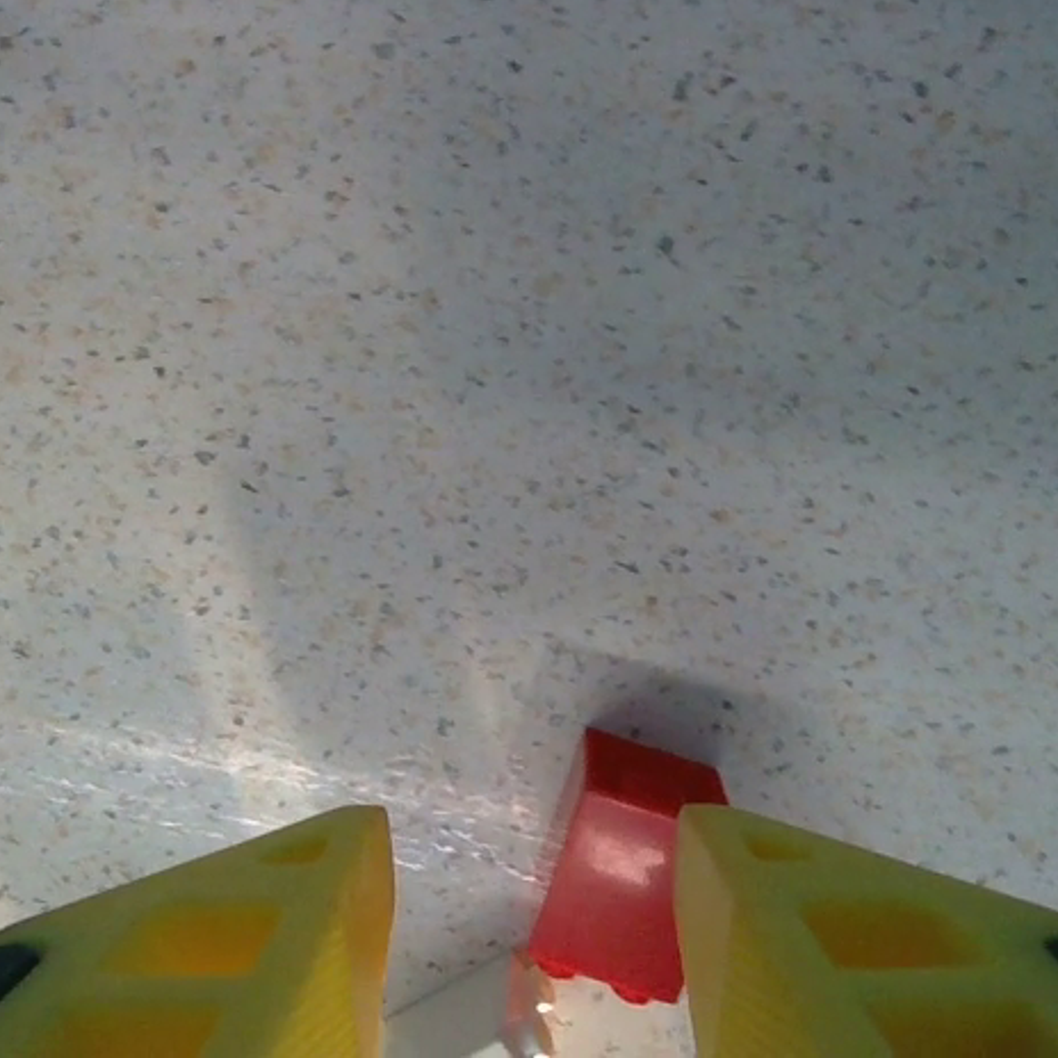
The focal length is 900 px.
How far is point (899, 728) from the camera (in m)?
0.196
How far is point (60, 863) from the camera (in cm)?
21.4
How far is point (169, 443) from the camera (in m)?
0.199
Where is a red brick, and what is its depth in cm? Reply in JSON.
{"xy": [630, 865], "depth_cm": 17.0}
